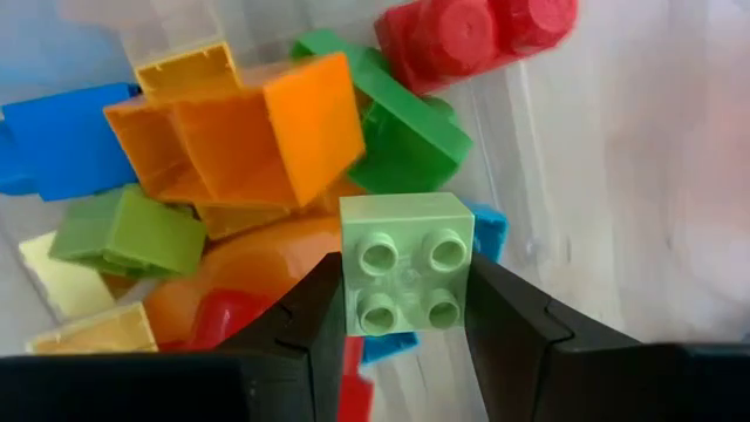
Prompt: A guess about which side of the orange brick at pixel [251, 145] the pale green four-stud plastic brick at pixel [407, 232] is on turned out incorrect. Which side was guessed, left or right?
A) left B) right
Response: A)

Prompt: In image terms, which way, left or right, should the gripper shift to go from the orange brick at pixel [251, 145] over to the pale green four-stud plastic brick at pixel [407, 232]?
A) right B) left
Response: A)

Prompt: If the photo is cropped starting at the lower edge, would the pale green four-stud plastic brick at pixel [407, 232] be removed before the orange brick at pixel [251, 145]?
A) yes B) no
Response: A)

